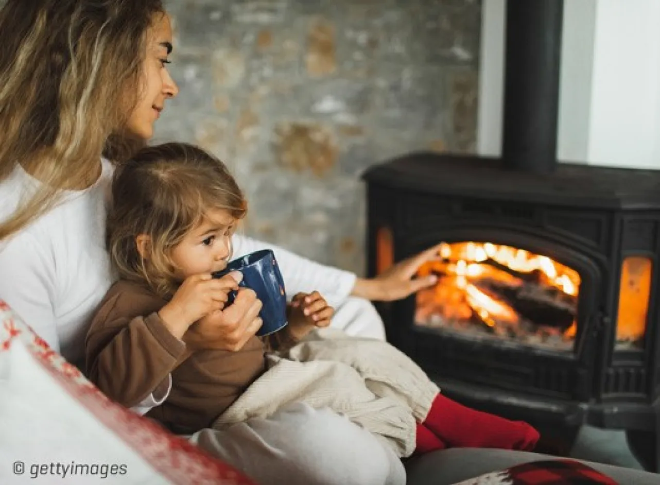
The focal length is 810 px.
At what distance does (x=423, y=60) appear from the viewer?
8.66 feet

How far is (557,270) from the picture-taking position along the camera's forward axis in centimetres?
205

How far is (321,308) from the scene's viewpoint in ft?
4.44

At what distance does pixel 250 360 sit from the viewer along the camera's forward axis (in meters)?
1.34

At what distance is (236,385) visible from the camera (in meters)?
1.31

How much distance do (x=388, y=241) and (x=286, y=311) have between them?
962mm

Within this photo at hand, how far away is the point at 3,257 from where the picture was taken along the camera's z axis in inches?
46.0

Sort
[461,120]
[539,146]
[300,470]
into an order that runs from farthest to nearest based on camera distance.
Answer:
[461,120], [539,146], [300,470]

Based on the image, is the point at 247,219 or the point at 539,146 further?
the point at 247,219

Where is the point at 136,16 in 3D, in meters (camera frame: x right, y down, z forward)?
(-0.30, -0.35, 1.24)

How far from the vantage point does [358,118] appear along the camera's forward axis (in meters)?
2.77

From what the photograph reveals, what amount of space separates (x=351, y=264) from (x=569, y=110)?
1.02 meters

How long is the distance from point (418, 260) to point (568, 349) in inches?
25.3

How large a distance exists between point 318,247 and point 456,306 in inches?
32.0

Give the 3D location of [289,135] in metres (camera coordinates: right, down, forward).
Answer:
(-0.14, -0.37, 2.83)

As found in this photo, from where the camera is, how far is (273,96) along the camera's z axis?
281cm

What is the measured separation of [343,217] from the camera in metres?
2.88

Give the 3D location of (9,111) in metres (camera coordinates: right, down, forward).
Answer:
(-0.47, -0.19, 1.18)

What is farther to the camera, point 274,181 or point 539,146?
point 274,181

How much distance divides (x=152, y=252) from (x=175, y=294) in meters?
0.13

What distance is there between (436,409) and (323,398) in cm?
26

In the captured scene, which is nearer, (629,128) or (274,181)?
(629,128)

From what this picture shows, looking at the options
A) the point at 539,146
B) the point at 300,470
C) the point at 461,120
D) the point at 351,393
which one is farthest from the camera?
the point at 461,120
